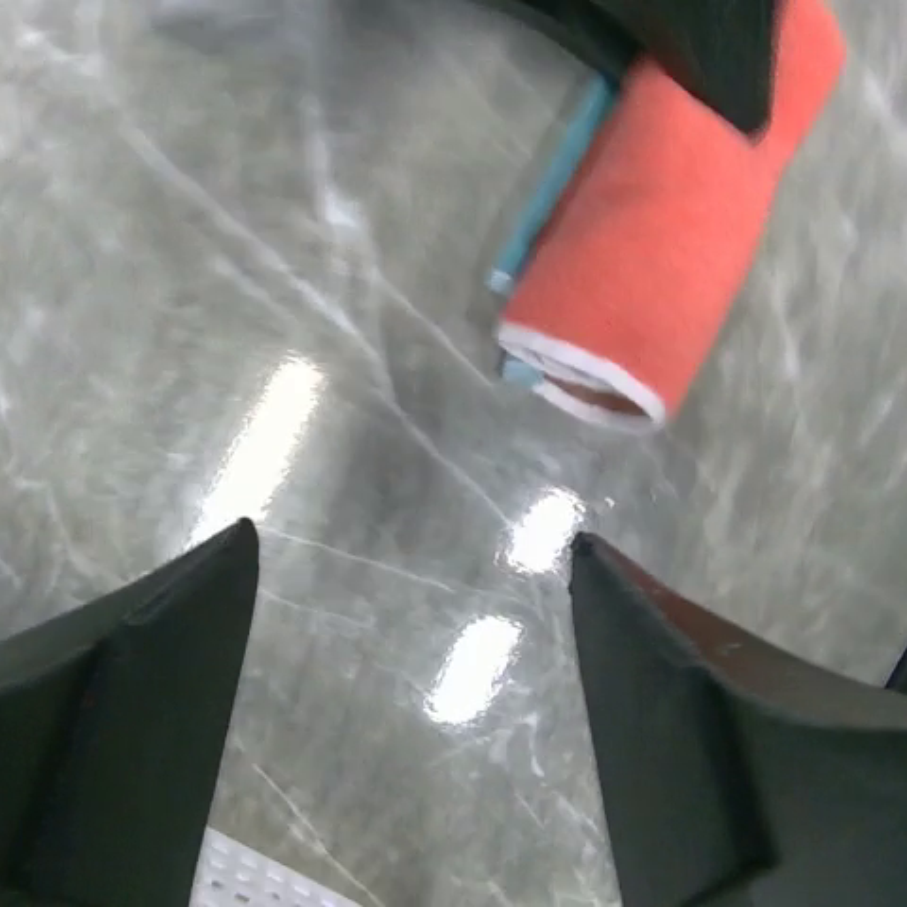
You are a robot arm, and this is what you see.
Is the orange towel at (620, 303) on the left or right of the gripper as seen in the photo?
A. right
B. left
A. right
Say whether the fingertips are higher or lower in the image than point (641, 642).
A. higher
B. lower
A. higher
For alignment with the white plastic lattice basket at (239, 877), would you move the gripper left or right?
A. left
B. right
A. left
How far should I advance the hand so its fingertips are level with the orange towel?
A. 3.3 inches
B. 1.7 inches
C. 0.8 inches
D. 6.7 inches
A. 3.3 inches
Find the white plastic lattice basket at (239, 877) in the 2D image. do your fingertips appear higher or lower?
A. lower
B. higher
B. higher
